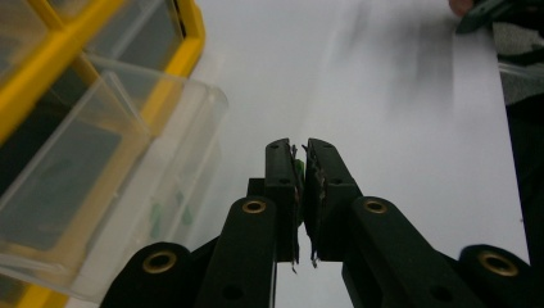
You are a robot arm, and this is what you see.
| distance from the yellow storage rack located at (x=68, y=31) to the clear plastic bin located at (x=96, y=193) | 10.6 cm |
